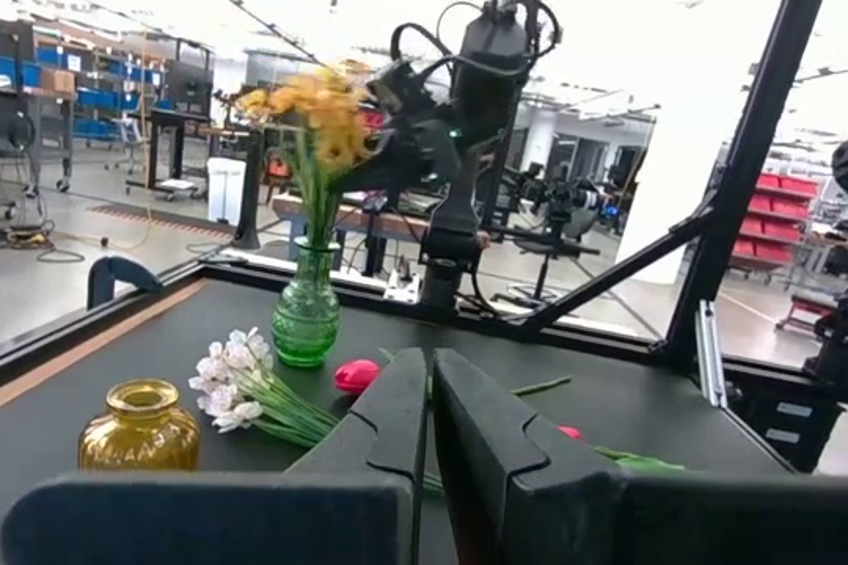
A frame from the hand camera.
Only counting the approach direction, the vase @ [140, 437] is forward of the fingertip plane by 0.127 m.
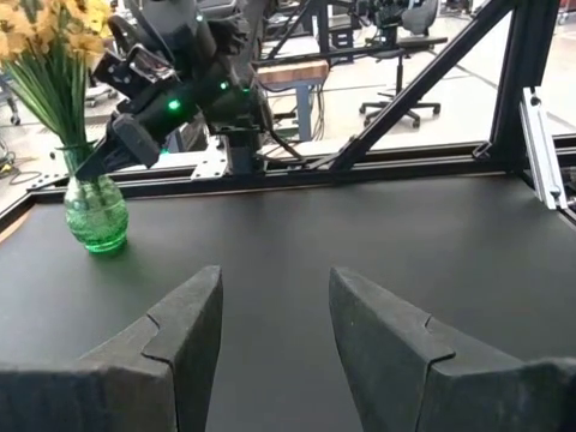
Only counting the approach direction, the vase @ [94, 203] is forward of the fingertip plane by 0.321 m.
